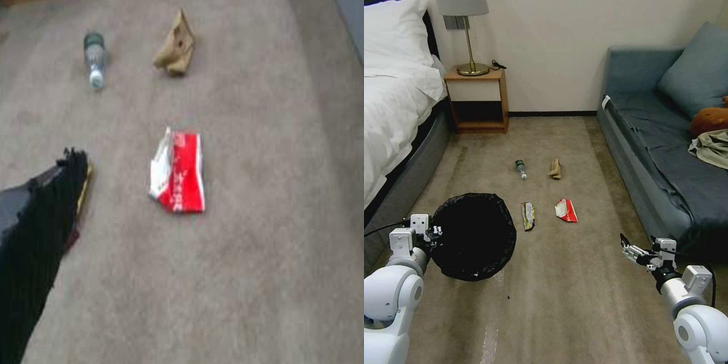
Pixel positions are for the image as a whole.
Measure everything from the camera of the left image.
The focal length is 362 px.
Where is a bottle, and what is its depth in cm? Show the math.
Position in the image: (94, 58)
Edge pixels: (94, 32), (94, 87)
Apparent size = 87 - 32 = 55 px
Actual size ~ 14.5 cm
Depth = focal length * actual size / apparent size = 362 * 14.5 / 55 = 95.4 cm
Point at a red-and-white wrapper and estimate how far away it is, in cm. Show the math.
Position in the image: (177, 171)
Edge pixels: (177, 131), (177, 212)
Apparent size = 212 - 131 = 81 px
Actual size ~ 15.9 cm
Depth = focal length * actual size / apparent size = 362 * 15.9 / 81 = 71.1 cm
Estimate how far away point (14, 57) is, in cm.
114.8
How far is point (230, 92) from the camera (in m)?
0.830
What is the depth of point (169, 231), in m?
0.615
